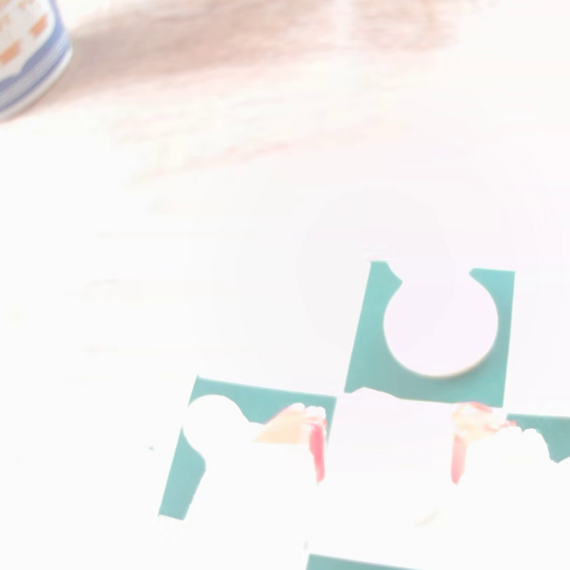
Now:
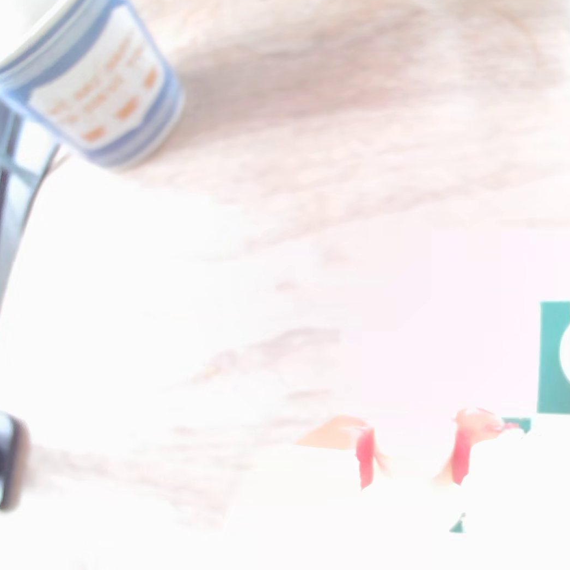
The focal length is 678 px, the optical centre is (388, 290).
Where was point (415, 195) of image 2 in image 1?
[261, 146]
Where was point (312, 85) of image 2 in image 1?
[190, 45]
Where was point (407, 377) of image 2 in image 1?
[207, 338]
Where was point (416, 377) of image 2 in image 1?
[217, 338]
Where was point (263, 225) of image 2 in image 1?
[103, 173]
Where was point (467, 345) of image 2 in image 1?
[283, 306]
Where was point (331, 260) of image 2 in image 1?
[157, 209]
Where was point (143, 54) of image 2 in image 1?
out of view
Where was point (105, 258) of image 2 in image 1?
out of view
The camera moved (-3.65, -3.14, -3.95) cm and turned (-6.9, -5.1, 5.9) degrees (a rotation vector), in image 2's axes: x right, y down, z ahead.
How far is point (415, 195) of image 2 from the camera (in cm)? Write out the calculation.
Match in image 1: (261, 146)
Lens distortion: too large to triangulate
Estimated depth ≈ 23.8 cm
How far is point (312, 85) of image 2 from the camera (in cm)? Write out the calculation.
Match in image 1: (190, 45)
Lens distortion: too large to triangulate
Estimated depth ≈ 27.6 cm
